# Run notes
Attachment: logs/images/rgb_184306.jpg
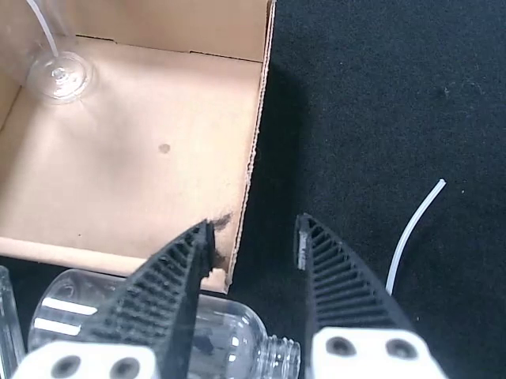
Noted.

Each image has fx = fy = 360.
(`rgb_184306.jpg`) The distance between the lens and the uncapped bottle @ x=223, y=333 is 160 mm.
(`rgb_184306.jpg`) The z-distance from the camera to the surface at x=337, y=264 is 107 mm.
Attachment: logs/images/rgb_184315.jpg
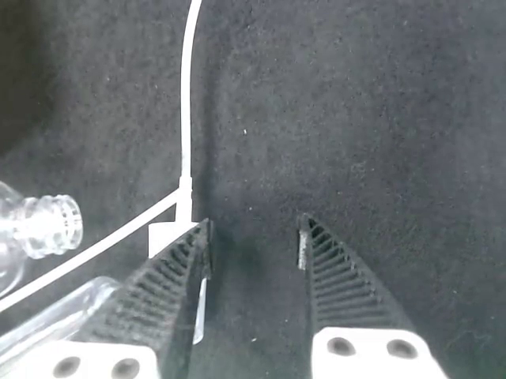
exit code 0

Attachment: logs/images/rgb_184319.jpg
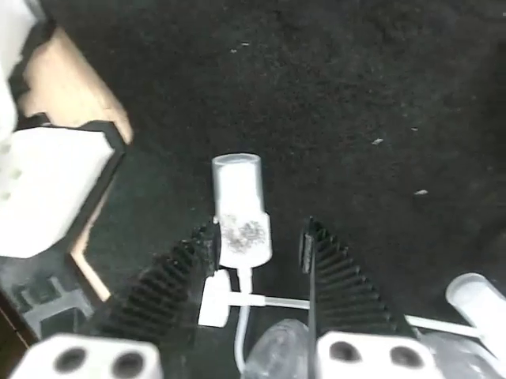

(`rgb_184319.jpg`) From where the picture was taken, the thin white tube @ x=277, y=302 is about 165 mm away.
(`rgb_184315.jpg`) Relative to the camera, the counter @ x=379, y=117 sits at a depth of 148 mm.
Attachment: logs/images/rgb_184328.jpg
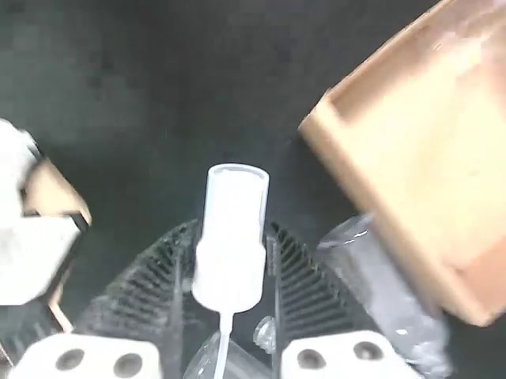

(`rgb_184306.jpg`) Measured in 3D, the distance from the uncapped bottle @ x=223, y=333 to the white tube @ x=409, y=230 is 112 mm.
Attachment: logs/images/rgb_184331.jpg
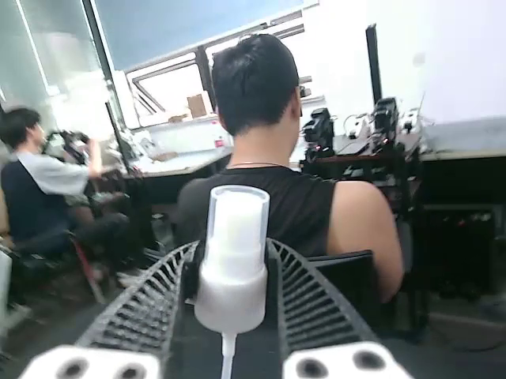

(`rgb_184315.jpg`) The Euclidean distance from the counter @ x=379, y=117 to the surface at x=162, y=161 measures 89 mm.
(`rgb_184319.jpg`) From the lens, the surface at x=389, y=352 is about 76 mm away.
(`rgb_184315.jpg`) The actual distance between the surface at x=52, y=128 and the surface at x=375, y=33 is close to 134 mm.
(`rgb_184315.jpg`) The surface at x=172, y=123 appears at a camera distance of 141 mm.
